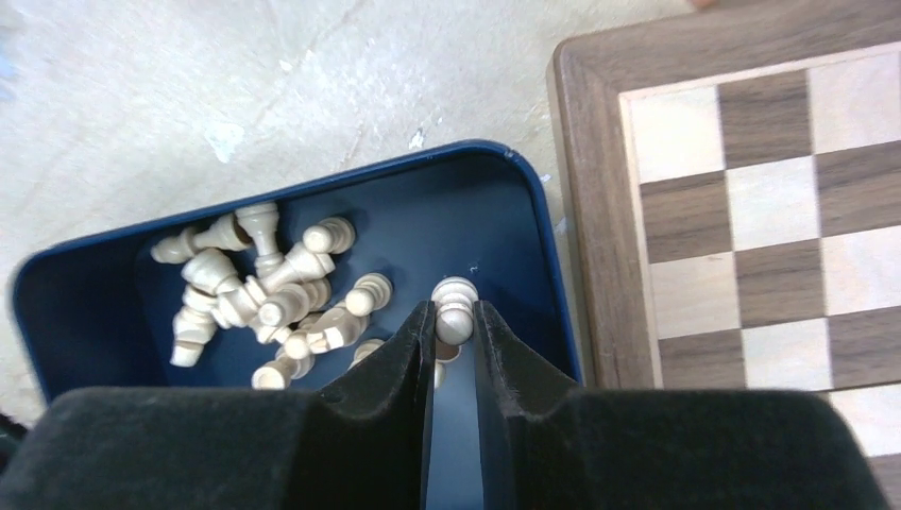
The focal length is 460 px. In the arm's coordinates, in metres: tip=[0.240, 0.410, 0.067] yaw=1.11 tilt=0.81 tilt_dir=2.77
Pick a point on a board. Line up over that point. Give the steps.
Board: pixel (727, 117)
Where the gripper would land: (454, 309)
Offset right in the picture: about 0.094 m
Offset up in the picture: about 0.065 m
Picture right, in the arm's axes = (cos(yaw), sin(yaw)) = (cos(1.11), sin(1.11)) = (0.445, 0.896)
Picture up, in the arm's axes = (-sin(yaw), cos(yaw)) = (-0.896, 0.445)
Move = offset right * picture right + offset up * picture up = 0.094 * (0.445, 0.896) + 0.065 * (-0.896, 0.445) = (-0.016, 0.113) m
Goal = tip + move = (0.240, 0.410) + (-0.016, 0.113) = (0.224, 0.523) m
Distance to move = sqrt((-0.016)^2 + 0.113^2) = 0.114 m
Lined up already (within 0.02 m)? 0.114 >= 0.02, so no
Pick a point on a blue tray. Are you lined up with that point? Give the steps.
Blue tray: pixel (445, 207)
Where the gripper would land: (454, 309)
Offset right in the picture: about -0.008 m
Offset up in the picture: about 0.034 m
Picture right, in the arm's axes = (cos(yaw), sin(yaw)) = (cos(1.11), sin(1.11)) = (0.445, 0.896)
Picture up, in the arm's axes = (-sin(yaw), cos(yaw)) = (-0.896, 0.445)
Move = offset right * picture right + offset up * picture up = -0.008 * (0.445, 0.896) + 0.034 * (-0.896, 0.445) = (-0.034, 0.008) m
Goal = tip + move = (0.240, 0.410) + (-0.034, 0.008) = (0.206, 0.418) m
Distance to move = sqrt((-0.034)^2 + 0.008^2) = 0.035 m
Lined up (within 0.02 m)? 0.035 >= 0.02, so no
